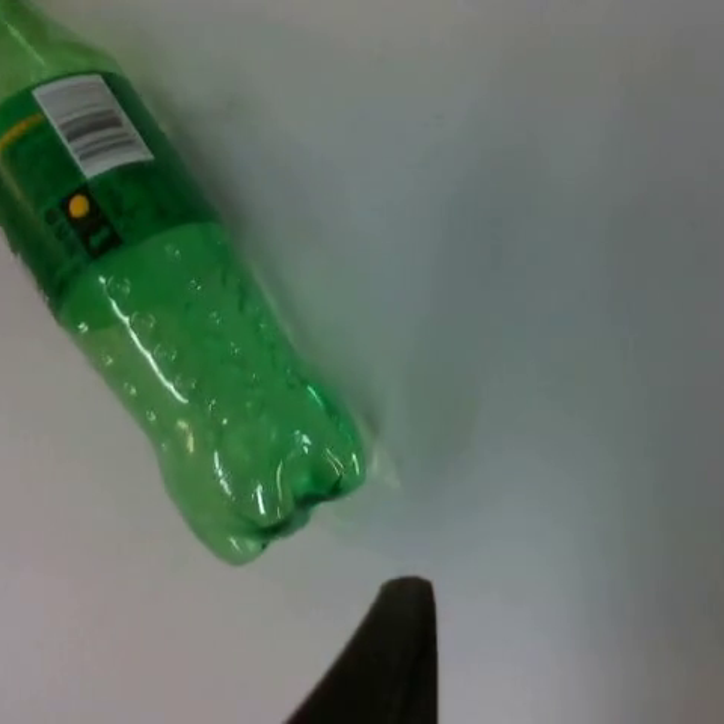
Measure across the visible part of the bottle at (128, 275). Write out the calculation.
Actual span: about 5.9 cm
Edges: (59, 322), (217, 218)
Span in pixels = sqrt((217 - 59)^2 + (322 - 218)^2) = 189 px
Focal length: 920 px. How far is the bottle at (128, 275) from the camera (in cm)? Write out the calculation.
Distance = focal length * actual span / span in pixels = 920 * 5.9 / 189 = 28.7 cm
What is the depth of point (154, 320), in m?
0.281
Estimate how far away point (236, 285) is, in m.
0.296
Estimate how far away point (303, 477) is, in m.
0.290
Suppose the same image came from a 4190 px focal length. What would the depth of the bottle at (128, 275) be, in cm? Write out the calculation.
Distance = focal length * actual span / span in pixels = 4190 * 5.9 / 189 = 130.8 cm
